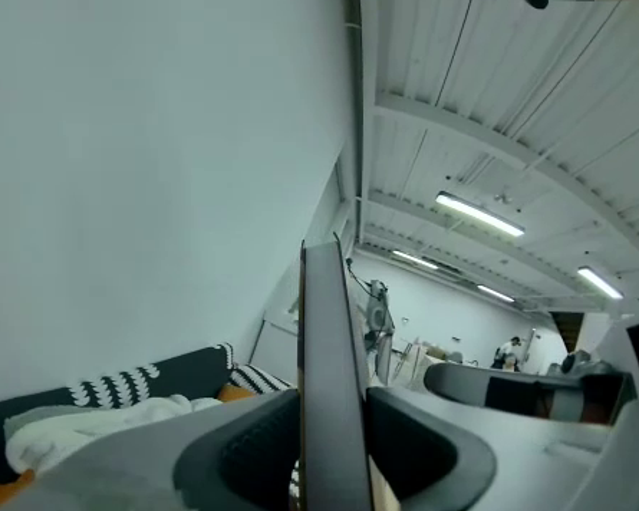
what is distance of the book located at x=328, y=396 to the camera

about 96 millimetres

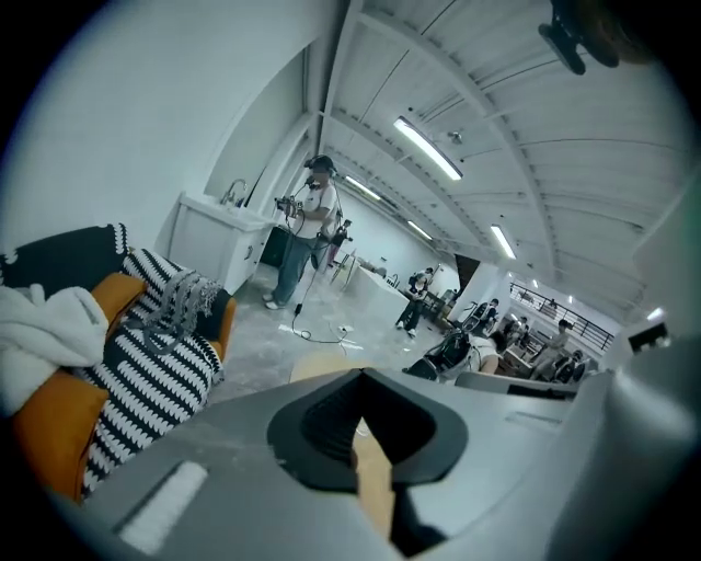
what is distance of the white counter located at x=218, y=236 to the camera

about 777 millimetres

